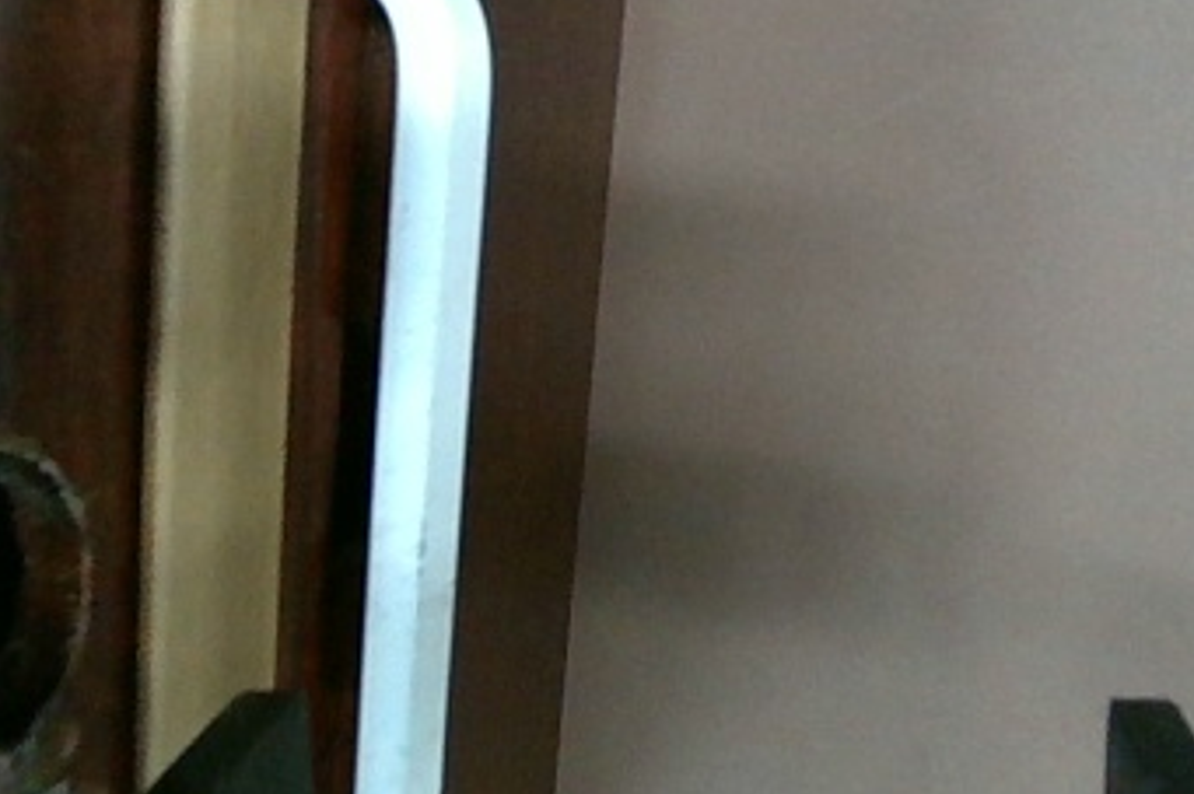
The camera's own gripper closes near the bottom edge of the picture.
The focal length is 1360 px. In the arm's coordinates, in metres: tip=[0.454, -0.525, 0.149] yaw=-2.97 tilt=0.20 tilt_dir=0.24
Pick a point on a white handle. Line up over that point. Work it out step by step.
White handle: at (442, 127)
Spot straight below the gripper: (885, 452)
Gap right in the picture ~ -0.032 m
Gap up in the picture ~ 0.079 m
Picture right, in the arm's axes = (cos(yaw), sin(yaw)) = (cos(-2.97), sin(-2.97)) = (-0.985, -0.171)
Picture up, in the arm's axes = (-sin(yaw), cos(yaw)) = (0.171, -0.985)
Move = gap right * picture right + gap up * picture up = -0.032 * (-0.985, -0.171) + 0.079 * (0.171, -0.985) = (0.045, -0.072) m
New position = tip + move = (0.454, -0.525) + (0.045, -0.072) = (0.499, -0.597) m
Distance to move = sqrt(0.045**2 + (-0.072)**2) = 0.085 m
Already lined up (within 0.02 m)? 0.085 >= 0.02, so no
